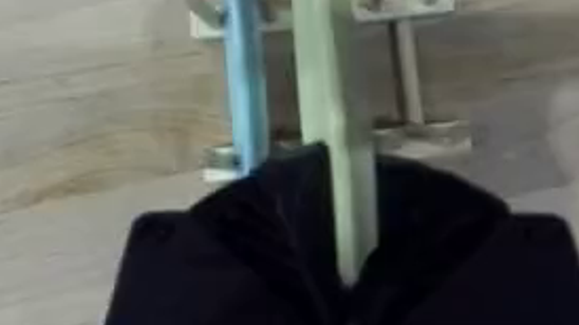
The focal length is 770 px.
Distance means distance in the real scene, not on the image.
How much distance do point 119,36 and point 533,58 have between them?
0.669 feet

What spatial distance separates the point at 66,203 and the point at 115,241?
0.030m

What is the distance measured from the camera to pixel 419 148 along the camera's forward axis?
357 mm

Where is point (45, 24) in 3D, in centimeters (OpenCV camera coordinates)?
(-12.0, -6.9, 38.8)

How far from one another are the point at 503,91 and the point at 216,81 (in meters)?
0.141

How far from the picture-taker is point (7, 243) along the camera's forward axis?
0.390 meters

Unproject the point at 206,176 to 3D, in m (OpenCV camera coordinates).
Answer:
(-0.039, 0.006, 0.367)

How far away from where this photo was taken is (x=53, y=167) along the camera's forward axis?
388mm

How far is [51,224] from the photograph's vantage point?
38.8 centimetres

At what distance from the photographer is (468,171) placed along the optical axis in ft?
1.219

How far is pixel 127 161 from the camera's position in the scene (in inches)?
15.15

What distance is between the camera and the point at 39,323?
388 mm

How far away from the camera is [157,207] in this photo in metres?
0.391

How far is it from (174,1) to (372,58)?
102mm

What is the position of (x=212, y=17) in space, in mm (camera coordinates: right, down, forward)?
(-36, -67, 358)

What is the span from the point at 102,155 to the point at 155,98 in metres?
0.038

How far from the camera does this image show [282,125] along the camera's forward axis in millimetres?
369
